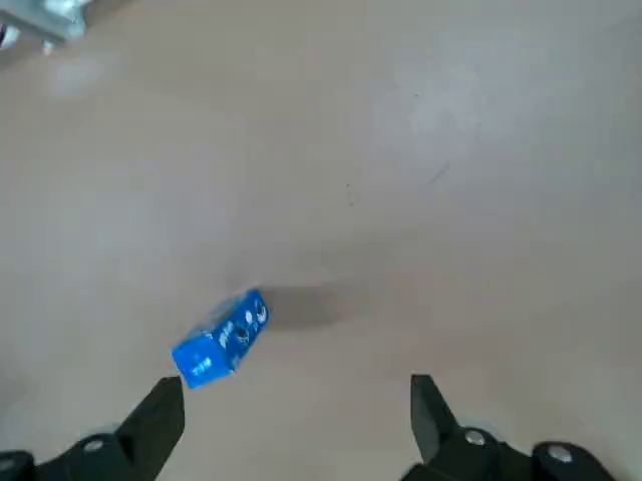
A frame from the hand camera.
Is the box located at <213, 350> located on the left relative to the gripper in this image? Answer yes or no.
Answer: Yes
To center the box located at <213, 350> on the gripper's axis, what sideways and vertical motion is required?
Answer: Left 0.114 meters; down 0.098 meters
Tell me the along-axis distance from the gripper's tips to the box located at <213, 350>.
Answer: 0.267 meters
